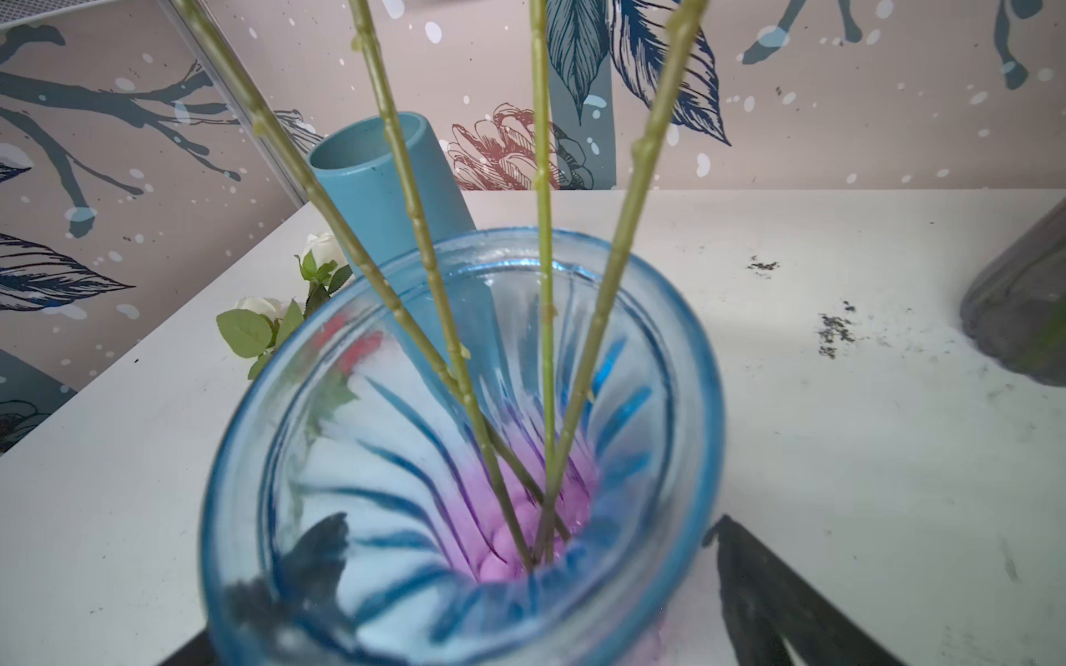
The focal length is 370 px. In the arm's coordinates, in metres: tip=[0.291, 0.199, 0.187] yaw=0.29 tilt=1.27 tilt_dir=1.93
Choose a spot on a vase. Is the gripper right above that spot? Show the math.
Vase: at (372, 447)
Spot straight below the gripper: (592, 648)
Gap right in the picture ≈ -0.040 m
Gap up in the picture ≈ 0.020 m
Picture right, in the arm's axes = (cos(yaw), sin(yaw)) = (cos(0.29), sin(0.29)) = (0.958, 0.286)
Picture up, in the arm's axes = (-sin(yaw), cos(yaw)) = (-0.286, 0.958)
Move = gap right × picture right + gap up × picture up = -0.040 × (0.958, 0.286) + 0.020 × (-0.286, 0.958) = (-0.044, 0.008) m
Target = tip + move = (0.291, 0.199) + (-0.044, 0.008) = (0.247, 0.207) m
Distance to move = √((-0.044)² + 0.008²) = 0.045 m
Lined up (within 0.02 m)? 0.045 ≥ 0.02, so no
